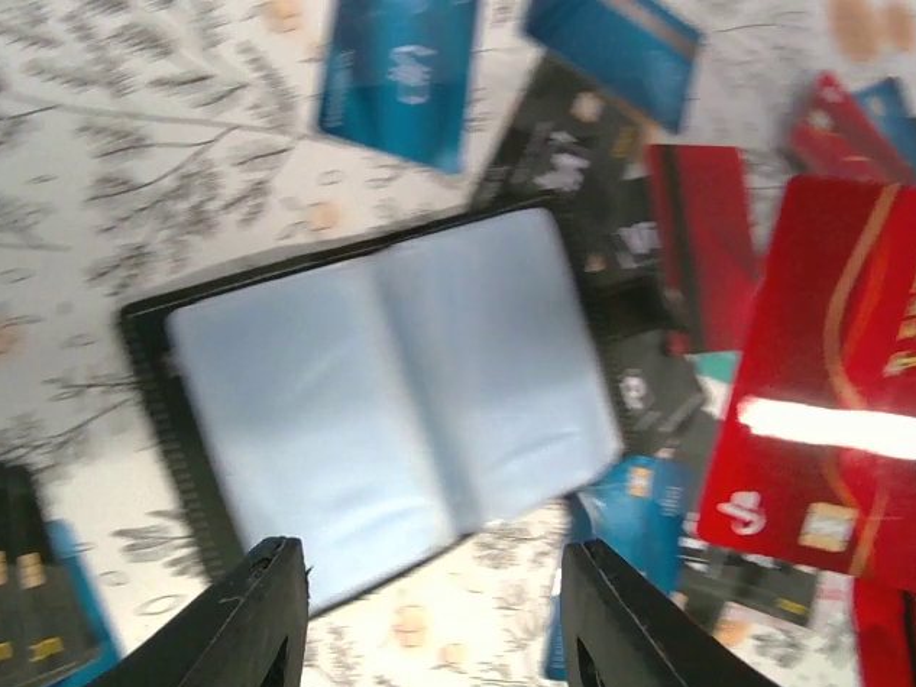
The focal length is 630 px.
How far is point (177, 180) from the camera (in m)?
0.184
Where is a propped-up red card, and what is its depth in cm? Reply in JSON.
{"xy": [893, 326], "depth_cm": 13.0}
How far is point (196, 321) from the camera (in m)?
0.175
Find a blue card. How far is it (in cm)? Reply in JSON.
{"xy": [394, 94], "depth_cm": 21.4}
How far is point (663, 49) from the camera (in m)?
0.267
